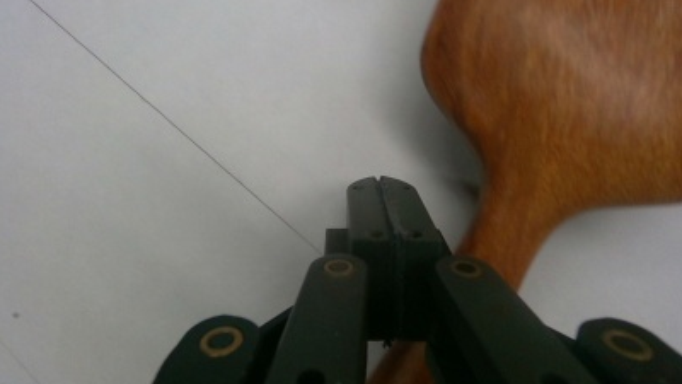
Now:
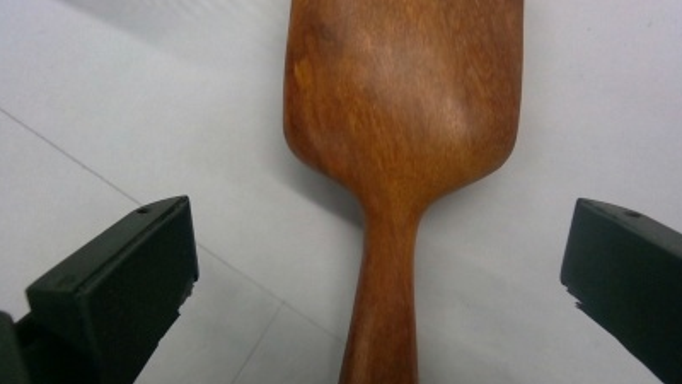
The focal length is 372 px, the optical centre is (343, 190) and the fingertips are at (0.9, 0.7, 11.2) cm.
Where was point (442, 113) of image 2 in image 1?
[666, 95]
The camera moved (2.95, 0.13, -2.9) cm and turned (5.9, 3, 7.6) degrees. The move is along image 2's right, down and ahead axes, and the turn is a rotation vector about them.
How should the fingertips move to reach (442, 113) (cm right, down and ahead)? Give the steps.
In image 1: (666, 95)
Lens distortion: small
With the camera's turn undone = (666, 95) rotated by (-5.9, -3, -7.6) degrees = (614, 100)
Parallax in x = 614 - 442 = 172 px
Pixels from centre = 614 - 343 = 271 px
Depth = (focal length × move right - pixels from centre × move ahead) / parallax = (372 × 2.95 - 271 × (-2.9)) / 172 = (1097.4 - (-785.9)) / 172 = 1883.3 / 172 = 10.9 cm
Right of the camera = (x - centre x) × depth / focal length = (442 - 343) × 10.9 / 372 = 2.9 cm
Down from the camera = (y - centre y) × depth / focal length = (113 - 190) × 10.9 / 372 = -2.3 cm
From the fingertips = (right, down, depth) - fingertips = (2.9, -2.3, 10.9) - (0.9, 0.7, 11.2) = (2.0, -3.0, -0.3) cm
Between the fingers? no
